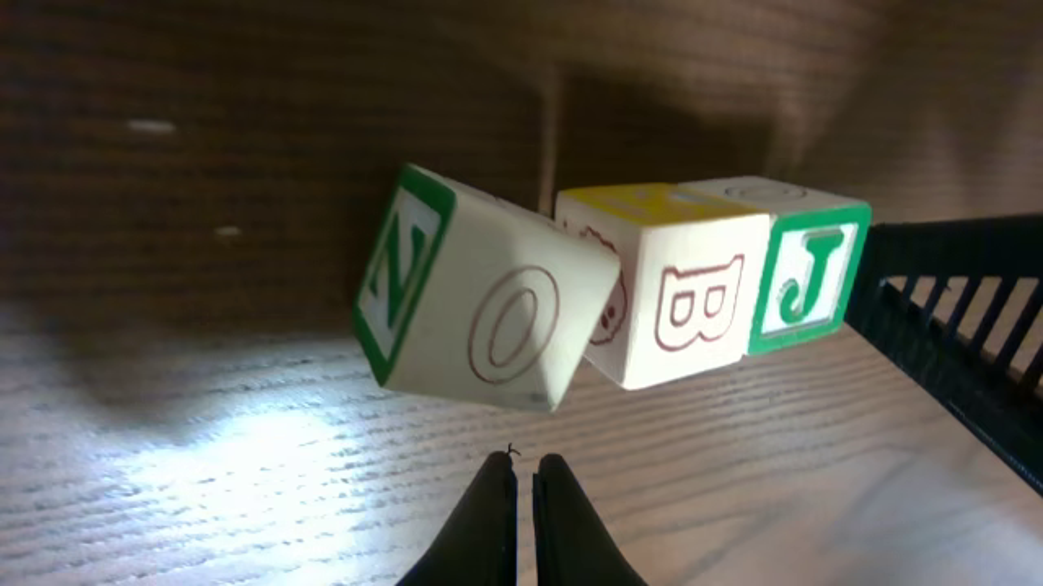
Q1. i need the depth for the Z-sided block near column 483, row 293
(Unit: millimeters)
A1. 74 mm

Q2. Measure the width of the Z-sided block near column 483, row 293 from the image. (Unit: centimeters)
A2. 4 cm

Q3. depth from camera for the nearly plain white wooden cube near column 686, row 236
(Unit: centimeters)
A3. 9 cm

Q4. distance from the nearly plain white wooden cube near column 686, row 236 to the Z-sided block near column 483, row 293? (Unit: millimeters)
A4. 36 mm

